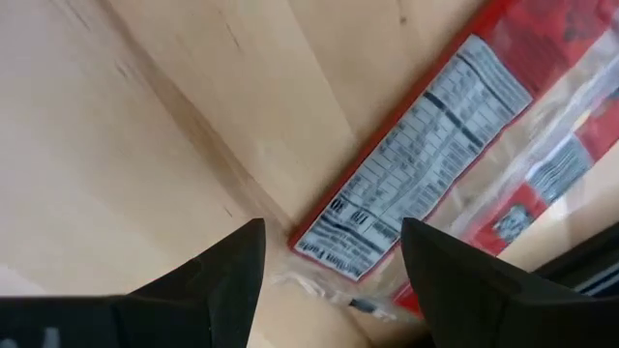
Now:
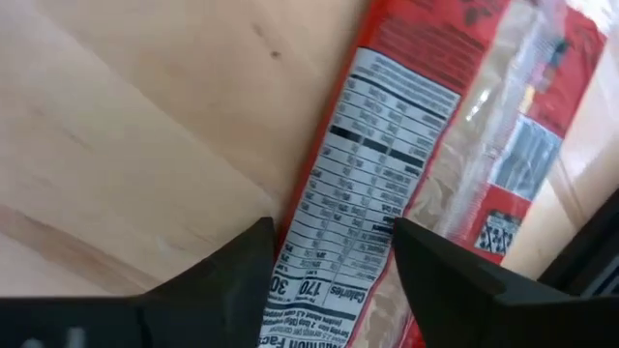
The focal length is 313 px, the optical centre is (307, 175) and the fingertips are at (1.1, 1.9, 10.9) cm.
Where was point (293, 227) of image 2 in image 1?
[367, 162]
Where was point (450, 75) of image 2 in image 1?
[532, 80]
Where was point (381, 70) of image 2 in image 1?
[482, 58]
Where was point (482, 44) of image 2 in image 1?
[567, 62]
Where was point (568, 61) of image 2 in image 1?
out of view
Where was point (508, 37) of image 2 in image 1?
[590, 62]
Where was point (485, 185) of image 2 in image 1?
[521, 180]
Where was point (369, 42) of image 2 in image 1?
[482, 31]
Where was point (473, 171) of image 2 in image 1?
[517, 166]
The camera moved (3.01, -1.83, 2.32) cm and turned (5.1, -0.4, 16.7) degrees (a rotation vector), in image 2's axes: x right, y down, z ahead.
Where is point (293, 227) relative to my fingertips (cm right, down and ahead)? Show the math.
Match in image 1: (367, 162)
Lens distortion: small
Corrected for the turn = (367, 162) rotated by (-5.1, 0.4, -16.7) degrees = (367, 172)
Parallax in x = 367 - 293 = 74 px
Pixels from centre = 367 - 307 = 60 px
Depth = (focal length * move right - pixels from centre * move ahead) / parallax = (313 * 3.01 - 60 * 2.32) / 74 = (942.13 - 139.2) / 74 = 802.93 / 74 = 10.9 cm
Right of the camera = (x - centre x) * depth / focal length = (293 - 307) * 10.9 / 313 = -0.5 cm
Down from the camera = (y - centre y) * depth / focal length = (227 - 175) * 10.9 / 313 = 1.8 cm
Offset = (right, down, depth) - fingertips = (-0.5, 1.8, 10.9) - (1.1, 1.9, 10.9) = (-1.6, -0.1, 0.0) cm
Between the fingers? yes
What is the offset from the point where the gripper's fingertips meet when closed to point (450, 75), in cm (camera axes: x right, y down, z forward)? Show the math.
Match in image 1: (532, 80)
Lens distortion: small
Corrected for the turn = (532, 80) rotated by (-5.1, 0.4, -16.7) degrees = (496, 50)
Parallax in x = 496 - 450 = 46 px
Pixels from centre = 496 - 307 = 189 px
Depth = (focal length * move right - pixels from centre * move ahead) / parallax = (313 * 3.01 - 189 * 2.32) / 46 = (942.13 - 438.48) / 46 = 503.65 / 46 = 10.9 cm
Right of the camera = (x - centre x) * depth / focal length = (450 - 307) * 10.9 / 313 = 5.0 cm
Down from the camera = (y - centre y) * depth / focal length = (75 - 175) * 10.9 / 313 = -3.5 cm
Offset = (right, down, depth) - fingertips = (5.0, -3.5, 10.9) - (1.1, 1.9, 10.9) = (3.9, -5.4, 0.0) cm
Between the fingers? no
